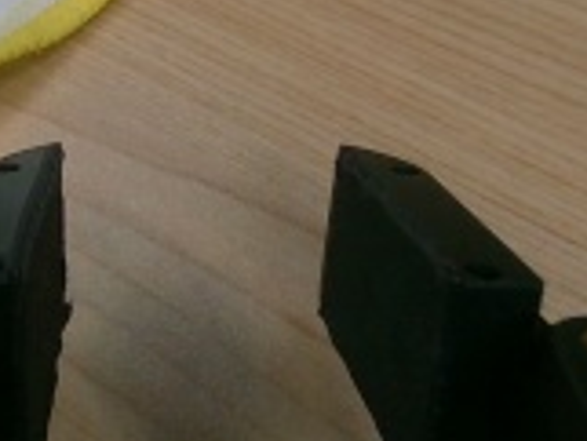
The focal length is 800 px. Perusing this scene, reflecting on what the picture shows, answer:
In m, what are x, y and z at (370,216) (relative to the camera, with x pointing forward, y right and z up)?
(0.086, 0.007, 0.000)

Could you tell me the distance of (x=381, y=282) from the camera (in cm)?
8.6

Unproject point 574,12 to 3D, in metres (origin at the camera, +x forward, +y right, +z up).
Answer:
(0.163, 0.052, 0.040)

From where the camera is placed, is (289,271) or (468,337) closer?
(468,337)

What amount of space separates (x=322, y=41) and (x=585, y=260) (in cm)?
5.7

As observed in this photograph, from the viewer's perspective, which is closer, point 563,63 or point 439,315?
point 439,315

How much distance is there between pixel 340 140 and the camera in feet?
0.464

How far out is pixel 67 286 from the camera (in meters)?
0.120

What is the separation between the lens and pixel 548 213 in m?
0.141

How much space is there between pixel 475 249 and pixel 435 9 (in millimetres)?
92

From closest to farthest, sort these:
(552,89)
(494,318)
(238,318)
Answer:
(494,318) < (238,318) < (552,89)

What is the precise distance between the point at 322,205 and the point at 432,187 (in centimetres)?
4.8

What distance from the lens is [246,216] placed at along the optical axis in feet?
0.431

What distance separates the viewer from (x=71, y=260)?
123mm

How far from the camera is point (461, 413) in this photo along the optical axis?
3.04 inches

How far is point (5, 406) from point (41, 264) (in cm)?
1.6

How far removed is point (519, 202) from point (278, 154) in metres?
0.040

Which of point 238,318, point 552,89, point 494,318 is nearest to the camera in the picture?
point 494,318

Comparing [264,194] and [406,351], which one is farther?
[264,194]

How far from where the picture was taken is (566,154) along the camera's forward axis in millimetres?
147

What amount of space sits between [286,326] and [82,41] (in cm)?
6.4

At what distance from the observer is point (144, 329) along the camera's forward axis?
0.392 ft

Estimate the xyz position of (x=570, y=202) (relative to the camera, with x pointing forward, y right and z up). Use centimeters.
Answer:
(14.3, 4.4, 0.3)
